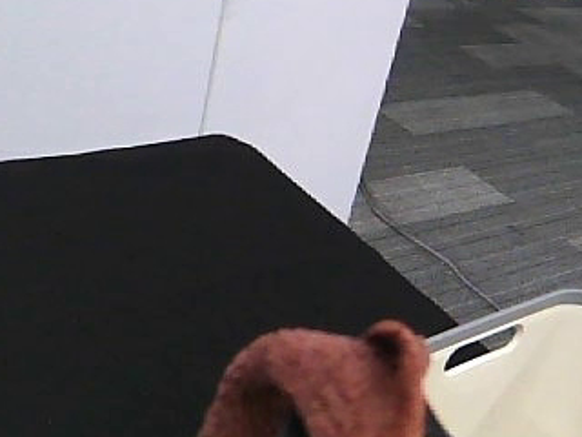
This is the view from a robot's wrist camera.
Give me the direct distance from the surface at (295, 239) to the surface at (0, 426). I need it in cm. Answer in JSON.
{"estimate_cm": 44.3}
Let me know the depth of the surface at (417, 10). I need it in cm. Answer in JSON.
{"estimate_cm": 465.9}
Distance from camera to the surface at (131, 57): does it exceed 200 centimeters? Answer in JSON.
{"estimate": false}
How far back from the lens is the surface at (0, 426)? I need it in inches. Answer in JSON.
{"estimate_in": 29.7}
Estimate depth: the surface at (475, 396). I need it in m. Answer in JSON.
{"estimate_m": 0.678}
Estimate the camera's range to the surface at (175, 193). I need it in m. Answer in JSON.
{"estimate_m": 1.137}
